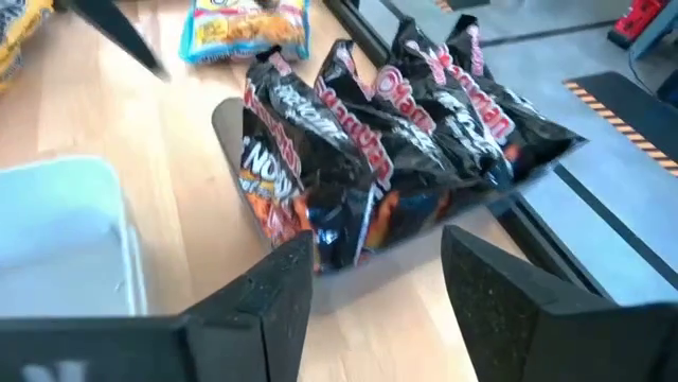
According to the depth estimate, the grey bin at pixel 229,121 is 0.32 m from the camera.
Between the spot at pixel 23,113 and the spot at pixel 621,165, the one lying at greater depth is the spot at pixel 621,165.
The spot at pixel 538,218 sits 0.26 m from the camera.
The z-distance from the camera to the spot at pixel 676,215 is 1.43 m.
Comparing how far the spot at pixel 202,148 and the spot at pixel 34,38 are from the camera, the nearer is the spot at pixel 202,148.
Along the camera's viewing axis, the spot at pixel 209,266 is 0.24 m out.
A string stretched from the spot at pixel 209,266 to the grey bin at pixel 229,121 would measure 0.14 m.
